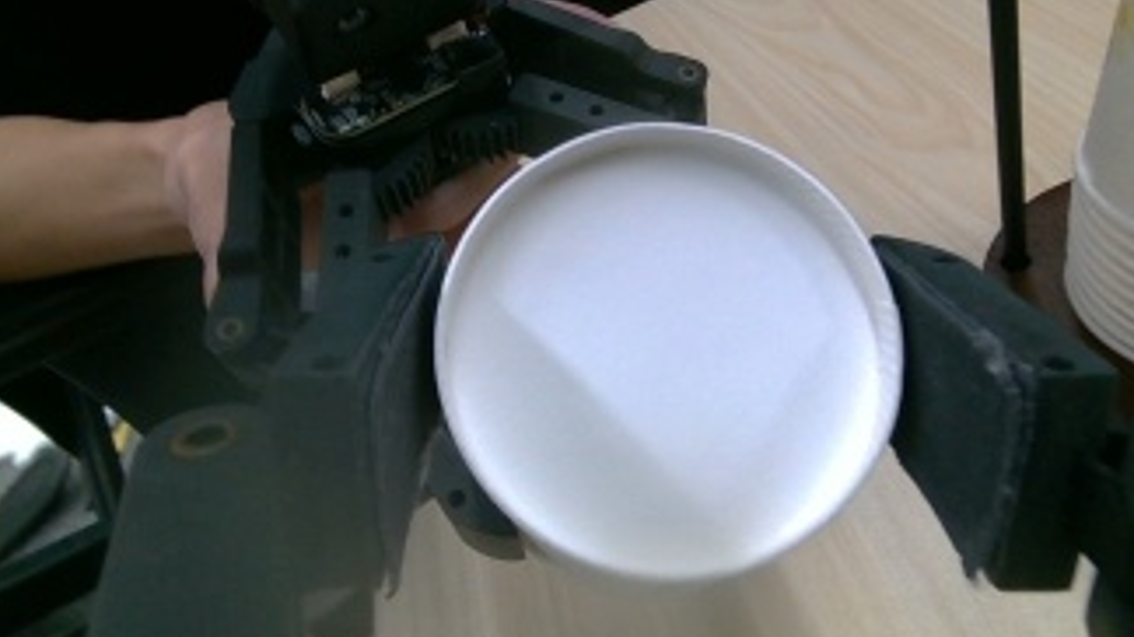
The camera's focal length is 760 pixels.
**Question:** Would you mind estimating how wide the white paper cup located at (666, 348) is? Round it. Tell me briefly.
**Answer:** Width-wise, the white paper cup located at (666, 348) comes in at 5 cm.

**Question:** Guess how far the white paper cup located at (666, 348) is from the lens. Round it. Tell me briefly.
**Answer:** The distance from the camera to the white paper cup located at (666, 348) is 8 cm.

